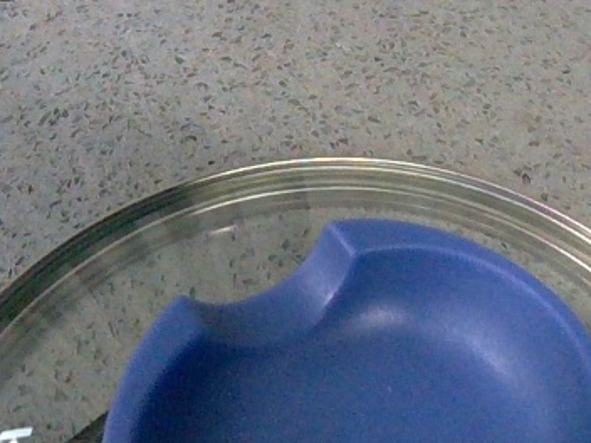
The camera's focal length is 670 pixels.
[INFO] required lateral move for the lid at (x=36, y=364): left
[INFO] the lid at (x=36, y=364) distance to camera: 0.132 metres
